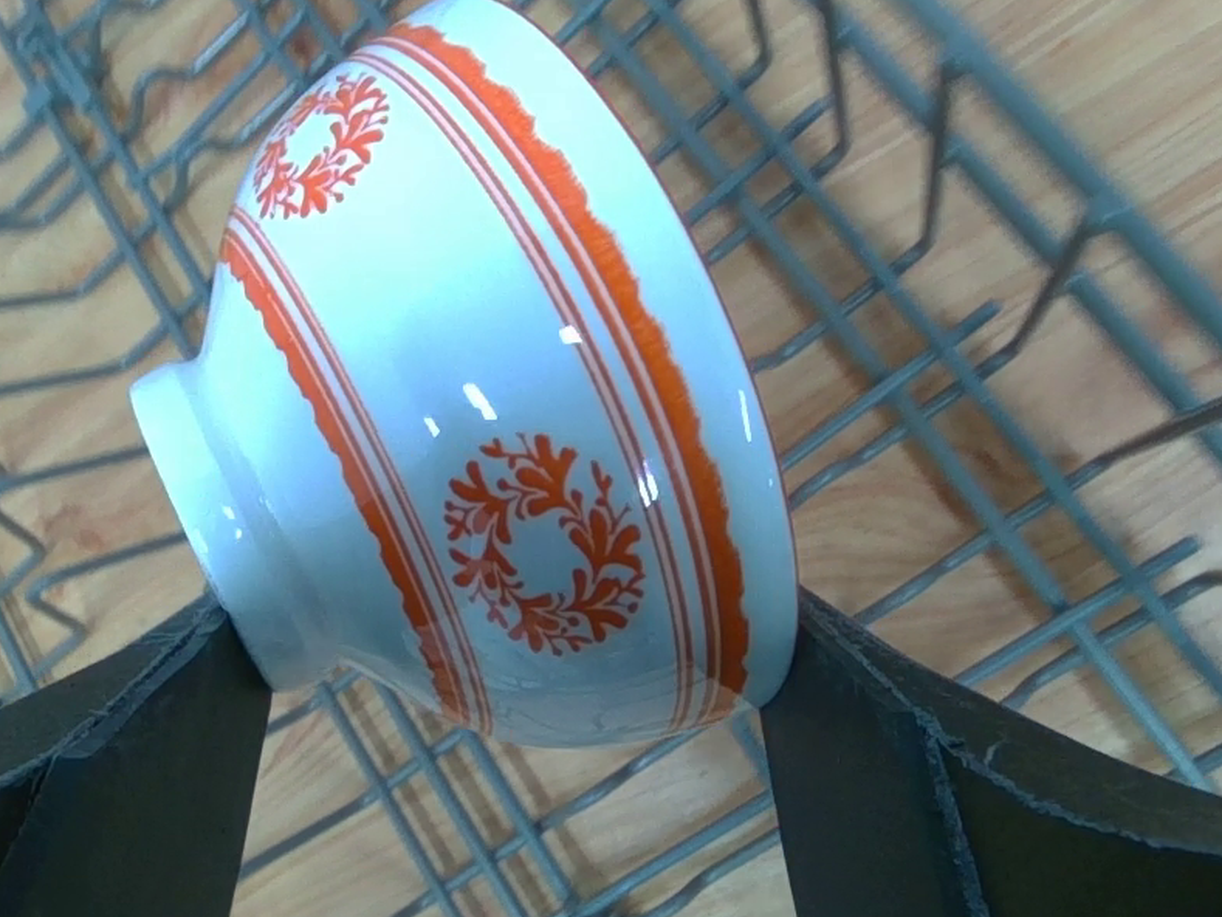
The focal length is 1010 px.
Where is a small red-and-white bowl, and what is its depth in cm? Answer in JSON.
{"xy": [497, 378], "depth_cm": 10.3}
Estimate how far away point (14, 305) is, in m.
0.317
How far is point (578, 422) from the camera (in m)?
0.102
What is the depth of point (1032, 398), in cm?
21.7
